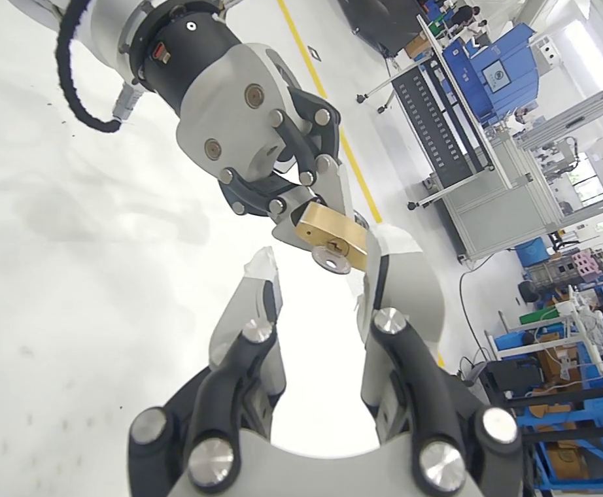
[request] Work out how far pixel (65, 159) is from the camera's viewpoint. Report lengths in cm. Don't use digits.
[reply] thirty-three centimetres
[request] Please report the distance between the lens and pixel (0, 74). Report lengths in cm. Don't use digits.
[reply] thirty-one centimetres
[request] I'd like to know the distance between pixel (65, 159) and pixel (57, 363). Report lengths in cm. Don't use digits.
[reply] twenty centimetres
